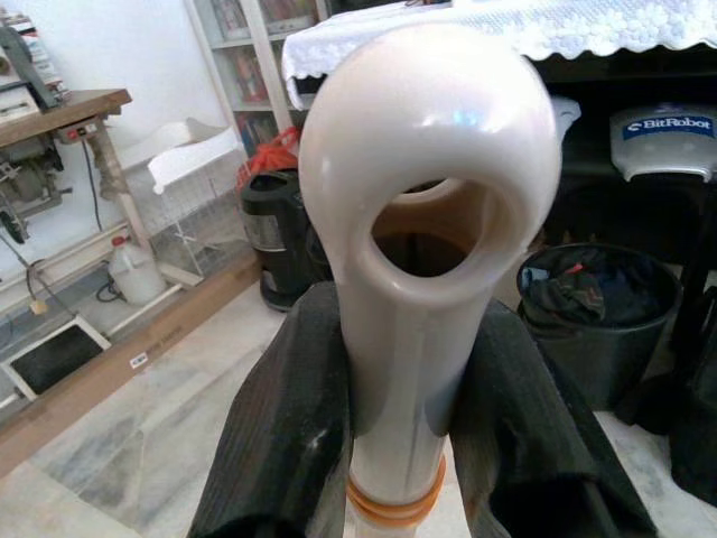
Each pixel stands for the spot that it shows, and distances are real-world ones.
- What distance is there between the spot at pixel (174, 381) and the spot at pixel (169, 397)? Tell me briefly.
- Around 0.054 m, point to point.
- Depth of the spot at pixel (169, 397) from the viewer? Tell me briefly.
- Around 1.192 m.
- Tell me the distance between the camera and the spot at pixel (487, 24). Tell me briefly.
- 0.970 m.
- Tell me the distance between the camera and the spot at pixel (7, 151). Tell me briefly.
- About 1.180 m.
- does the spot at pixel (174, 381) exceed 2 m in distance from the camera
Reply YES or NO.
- NO.
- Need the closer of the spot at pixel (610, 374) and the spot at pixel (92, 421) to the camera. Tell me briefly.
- The spot at pixel (610, 374) is closer to the camera.
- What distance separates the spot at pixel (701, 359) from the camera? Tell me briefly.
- Estimated at 0.754 m.
